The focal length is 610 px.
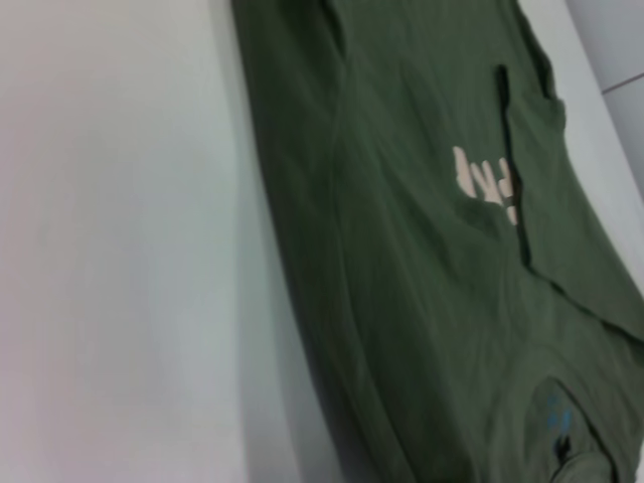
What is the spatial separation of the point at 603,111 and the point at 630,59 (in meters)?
0.104

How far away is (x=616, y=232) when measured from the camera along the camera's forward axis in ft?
2.116

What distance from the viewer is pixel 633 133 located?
2.830 feet

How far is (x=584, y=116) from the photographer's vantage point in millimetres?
710

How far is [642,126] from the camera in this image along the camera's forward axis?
856 mm

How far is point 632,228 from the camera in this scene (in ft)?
2.376

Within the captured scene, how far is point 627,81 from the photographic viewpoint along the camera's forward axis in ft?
2.814

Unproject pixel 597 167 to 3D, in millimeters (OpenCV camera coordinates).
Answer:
(308, -86, 677)

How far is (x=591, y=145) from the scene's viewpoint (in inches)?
27.16

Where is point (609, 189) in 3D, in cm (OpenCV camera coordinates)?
(32.7, -6.3, 68.9)

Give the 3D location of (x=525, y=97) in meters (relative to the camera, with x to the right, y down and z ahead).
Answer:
(0.178, -0.126, 0.523)

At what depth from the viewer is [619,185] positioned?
744 millimetres

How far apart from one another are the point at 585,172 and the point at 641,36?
350mm

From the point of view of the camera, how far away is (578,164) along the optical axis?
0.610m
